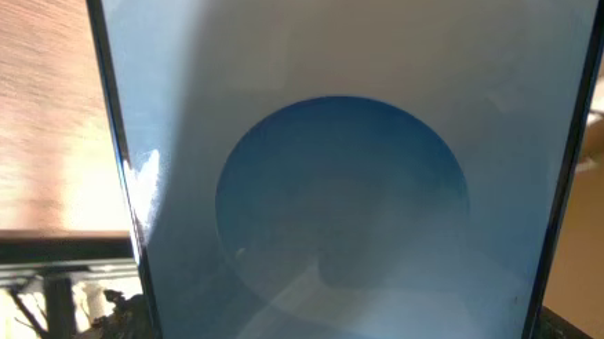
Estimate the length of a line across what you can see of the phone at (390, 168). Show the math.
Actual size ≈ 7.3 cm
Edges: (122, 168), (571, 168)
Apparent size = 571 - 122 = 449 px
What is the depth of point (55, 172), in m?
0.306
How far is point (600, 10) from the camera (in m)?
0.063
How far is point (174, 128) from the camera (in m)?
0.070
